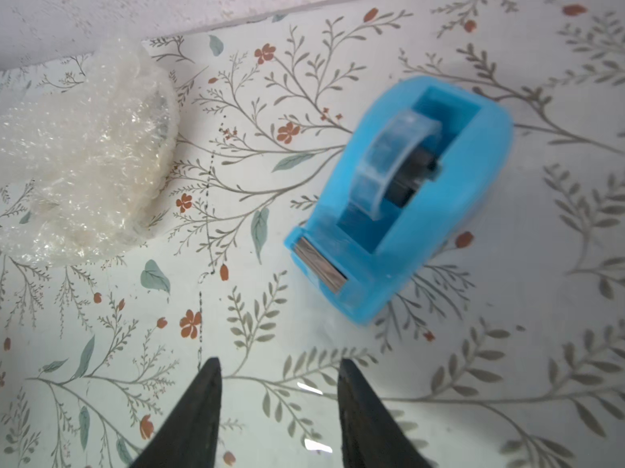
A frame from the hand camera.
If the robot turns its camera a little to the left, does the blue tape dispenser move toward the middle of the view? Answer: no
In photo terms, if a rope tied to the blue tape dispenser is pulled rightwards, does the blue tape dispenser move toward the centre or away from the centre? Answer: away from the centre
